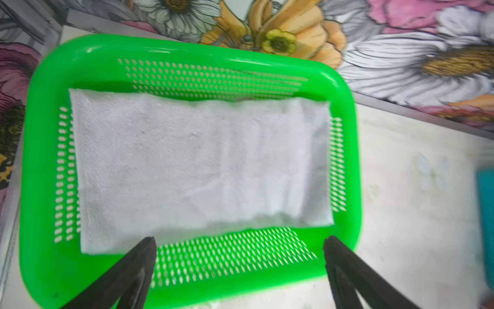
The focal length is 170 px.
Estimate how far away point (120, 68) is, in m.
0.202
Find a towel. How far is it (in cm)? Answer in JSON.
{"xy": [187, 170], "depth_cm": 23.8}
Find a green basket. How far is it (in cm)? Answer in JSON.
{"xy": [206, 268], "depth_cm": 21.2}
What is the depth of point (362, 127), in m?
0.374
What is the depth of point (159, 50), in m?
0.194
